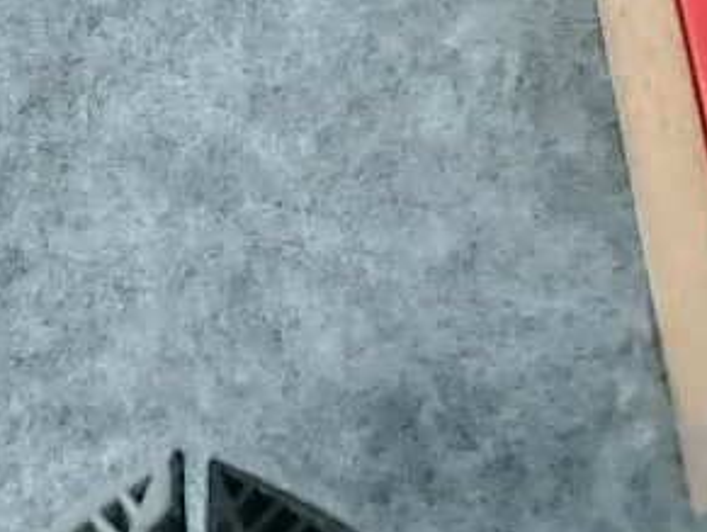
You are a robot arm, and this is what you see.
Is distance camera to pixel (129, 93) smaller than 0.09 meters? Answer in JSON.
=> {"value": false}
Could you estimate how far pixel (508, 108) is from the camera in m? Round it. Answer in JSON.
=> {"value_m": 0.18}
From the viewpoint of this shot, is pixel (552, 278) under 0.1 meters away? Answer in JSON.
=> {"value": false}
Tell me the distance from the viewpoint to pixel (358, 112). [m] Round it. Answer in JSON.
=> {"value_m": 0.18}
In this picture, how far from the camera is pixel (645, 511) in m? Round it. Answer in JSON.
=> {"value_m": 0.15}
